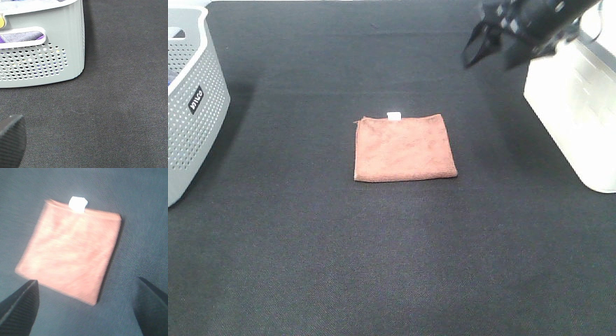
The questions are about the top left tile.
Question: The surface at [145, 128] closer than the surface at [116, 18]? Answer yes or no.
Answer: Yes.

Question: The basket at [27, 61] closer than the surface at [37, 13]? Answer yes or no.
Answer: No.

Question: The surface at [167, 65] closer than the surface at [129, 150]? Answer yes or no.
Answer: No.

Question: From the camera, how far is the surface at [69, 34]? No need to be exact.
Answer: 333 millimetres.

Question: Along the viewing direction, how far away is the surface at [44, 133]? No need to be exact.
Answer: 374 millimetres.

